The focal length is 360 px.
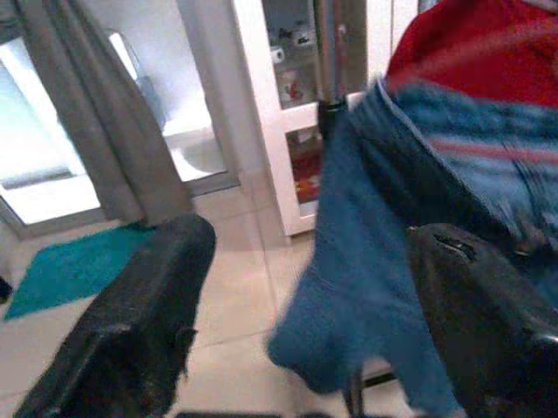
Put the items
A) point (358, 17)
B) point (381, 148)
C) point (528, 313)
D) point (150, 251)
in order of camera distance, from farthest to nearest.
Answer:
1. point (358, 17)
2. point (381, 148)
3. point (150, 251)
4. point (528, 313)

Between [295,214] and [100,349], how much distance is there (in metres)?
1.084

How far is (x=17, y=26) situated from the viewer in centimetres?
100.1

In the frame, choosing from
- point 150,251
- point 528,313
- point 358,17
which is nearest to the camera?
point 528,313

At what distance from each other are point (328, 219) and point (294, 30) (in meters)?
0.842

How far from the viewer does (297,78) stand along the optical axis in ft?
3.206

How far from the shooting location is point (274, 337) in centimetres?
36.2

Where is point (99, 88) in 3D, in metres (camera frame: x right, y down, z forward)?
(-0.546, -0.365, 1.066)

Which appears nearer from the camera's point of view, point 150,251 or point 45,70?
point 150,251

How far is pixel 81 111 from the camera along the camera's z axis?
108.6 centimetres

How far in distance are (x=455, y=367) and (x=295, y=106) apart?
91.3cm

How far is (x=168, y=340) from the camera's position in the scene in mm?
70

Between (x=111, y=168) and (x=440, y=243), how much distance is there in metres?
1.291

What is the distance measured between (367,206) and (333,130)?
0.073 metres

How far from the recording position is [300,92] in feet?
3.243

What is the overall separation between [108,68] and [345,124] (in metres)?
1.006

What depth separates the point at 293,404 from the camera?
33.65 inches

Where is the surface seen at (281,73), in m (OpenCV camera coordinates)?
(-0.004, -0.354, 0.926)

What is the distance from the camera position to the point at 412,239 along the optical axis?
0.100 meters

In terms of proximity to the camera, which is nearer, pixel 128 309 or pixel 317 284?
pixel 128 309

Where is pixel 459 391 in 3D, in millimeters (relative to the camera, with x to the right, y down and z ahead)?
(39, 40, 79)

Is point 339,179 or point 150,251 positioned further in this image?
point 339,179

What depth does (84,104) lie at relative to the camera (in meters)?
1.081
